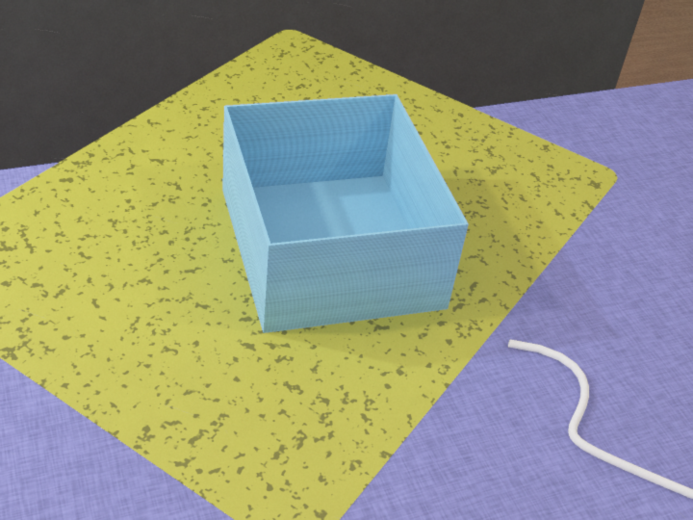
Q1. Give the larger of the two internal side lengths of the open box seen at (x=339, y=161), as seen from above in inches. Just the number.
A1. 7

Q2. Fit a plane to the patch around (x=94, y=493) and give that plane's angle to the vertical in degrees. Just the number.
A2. 90

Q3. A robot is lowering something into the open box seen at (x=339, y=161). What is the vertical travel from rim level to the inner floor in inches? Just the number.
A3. 4

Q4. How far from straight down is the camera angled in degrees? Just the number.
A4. 48

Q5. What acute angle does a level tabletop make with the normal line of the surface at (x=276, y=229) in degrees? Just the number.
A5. 90

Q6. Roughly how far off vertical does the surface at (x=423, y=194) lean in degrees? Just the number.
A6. 0

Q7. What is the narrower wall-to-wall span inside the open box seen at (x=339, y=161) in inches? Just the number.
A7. 6

